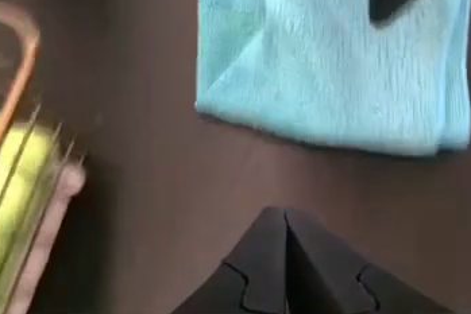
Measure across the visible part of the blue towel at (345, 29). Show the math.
Actual size ≈ 17.2 cm
Edges: (200, 12), (466, 44)
Size in the image = √((466 − 200)² + (44 − 12)²) = 268 px
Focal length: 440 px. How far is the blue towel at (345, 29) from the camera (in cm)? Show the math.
Depth = focal length × actual size / size in the image = 440 × 17.2 / 268 = 28.2 cm
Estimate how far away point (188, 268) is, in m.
0.255
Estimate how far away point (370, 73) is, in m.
0.267
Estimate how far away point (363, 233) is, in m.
0.252
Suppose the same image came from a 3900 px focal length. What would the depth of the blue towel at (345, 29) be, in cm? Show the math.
Depth = focal length × actual size / size in the image = 3900 × 17.2 / 268 = 250.3 cm
